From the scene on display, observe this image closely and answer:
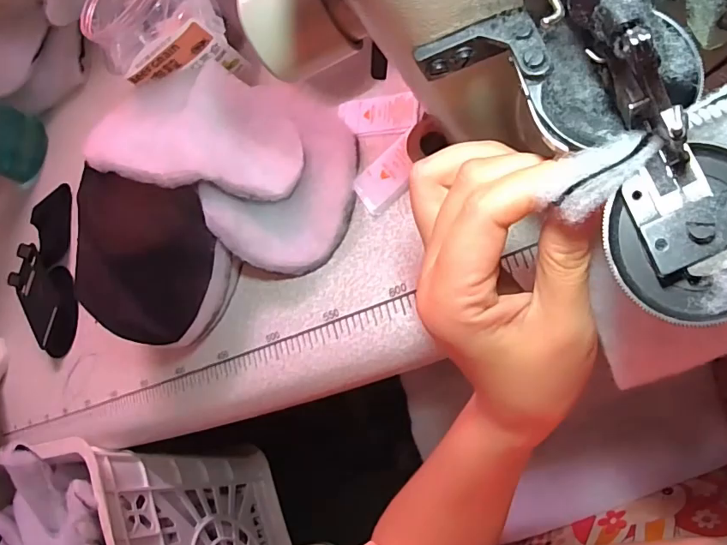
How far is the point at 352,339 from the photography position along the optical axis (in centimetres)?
34.4

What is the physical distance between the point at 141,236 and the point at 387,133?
0.629 feet

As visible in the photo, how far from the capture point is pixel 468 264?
17.1cm

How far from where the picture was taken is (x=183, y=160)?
339mm

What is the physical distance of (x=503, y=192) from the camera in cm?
16.3

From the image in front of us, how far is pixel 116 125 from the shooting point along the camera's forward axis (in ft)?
1.184

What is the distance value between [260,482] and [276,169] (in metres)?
0.434

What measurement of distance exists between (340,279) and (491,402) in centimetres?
17.2

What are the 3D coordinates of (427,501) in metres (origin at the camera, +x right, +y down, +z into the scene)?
(0.028, 0.128, 0.274)

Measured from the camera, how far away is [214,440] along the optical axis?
0.603m

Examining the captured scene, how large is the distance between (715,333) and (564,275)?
78 mm

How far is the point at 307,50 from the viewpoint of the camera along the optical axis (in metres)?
0.218

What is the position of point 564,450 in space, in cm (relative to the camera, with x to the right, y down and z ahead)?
(15.6, 15.2, 39.6)

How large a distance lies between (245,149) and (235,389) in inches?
6.73

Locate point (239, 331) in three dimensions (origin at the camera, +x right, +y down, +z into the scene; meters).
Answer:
(-0.093, 0.044, 0.383)

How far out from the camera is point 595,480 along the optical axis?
1.235ft

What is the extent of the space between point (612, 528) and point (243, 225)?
13.75 inches

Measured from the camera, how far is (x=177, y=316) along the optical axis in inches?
14.00
